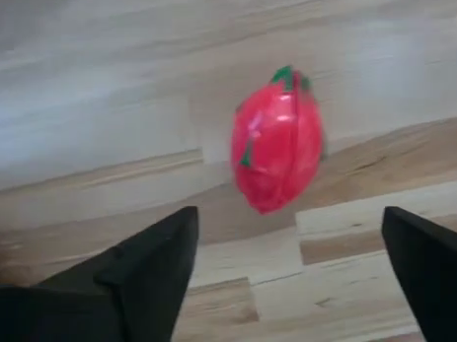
The left-right offset of the red toy fruit seen at [276, 138] with respect to the end effector is 0.7 cm to the left.
Measured along the approach axis, the fingertips are short of the red toy fruit seen at [276, 138] by 4.6 cm.
